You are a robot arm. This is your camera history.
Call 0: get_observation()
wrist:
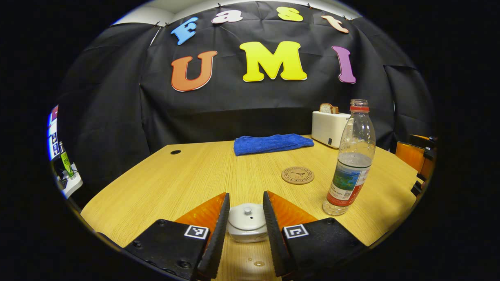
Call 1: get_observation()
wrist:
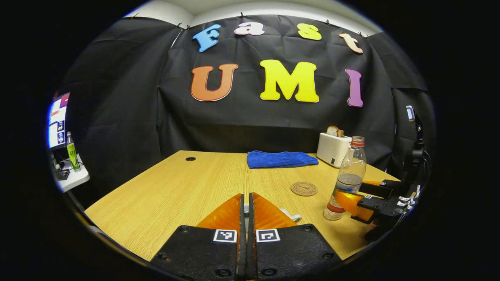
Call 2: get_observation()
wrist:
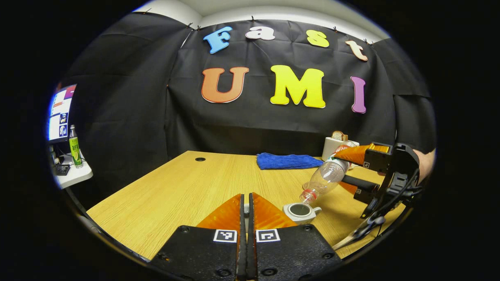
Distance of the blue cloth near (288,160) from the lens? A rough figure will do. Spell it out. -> twenty-five inches
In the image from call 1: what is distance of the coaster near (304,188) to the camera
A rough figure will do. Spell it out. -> fourteen inches
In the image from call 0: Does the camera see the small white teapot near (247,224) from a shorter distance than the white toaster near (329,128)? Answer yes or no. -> yes
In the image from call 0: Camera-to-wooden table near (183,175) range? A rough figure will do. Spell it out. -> thirteen inches
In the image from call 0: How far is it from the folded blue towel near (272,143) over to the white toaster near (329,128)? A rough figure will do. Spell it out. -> ten inches
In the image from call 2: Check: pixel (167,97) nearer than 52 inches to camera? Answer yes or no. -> yes
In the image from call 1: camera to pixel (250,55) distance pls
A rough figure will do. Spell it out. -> twenty-six inches
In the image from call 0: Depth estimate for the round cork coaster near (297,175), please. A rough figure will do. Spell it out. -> thirteen inches
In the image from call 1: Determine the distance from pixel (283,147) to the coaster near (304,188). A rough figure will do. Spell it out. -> fifteen inches
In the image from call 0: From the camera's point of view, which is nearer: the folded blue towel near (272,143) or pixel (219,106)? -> the folded blue towel near (272,143)
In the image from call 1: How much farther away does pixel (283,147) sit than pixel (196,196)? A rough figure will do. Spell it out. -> seventeen inches
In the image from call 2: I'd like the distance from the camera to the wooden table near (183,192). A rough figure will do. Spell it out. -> twelve inches
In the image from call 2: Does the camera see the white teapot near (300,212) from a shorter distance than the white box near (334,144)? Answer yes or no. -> yes
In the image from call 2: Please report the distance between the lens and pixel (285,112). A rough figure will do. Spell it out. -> twenty-eight inches
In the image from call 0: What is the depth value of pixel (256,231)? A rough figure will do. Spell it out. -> four inches
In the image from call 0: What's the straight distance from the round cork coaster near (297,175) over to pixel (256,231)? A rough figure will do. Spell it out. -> ten inches
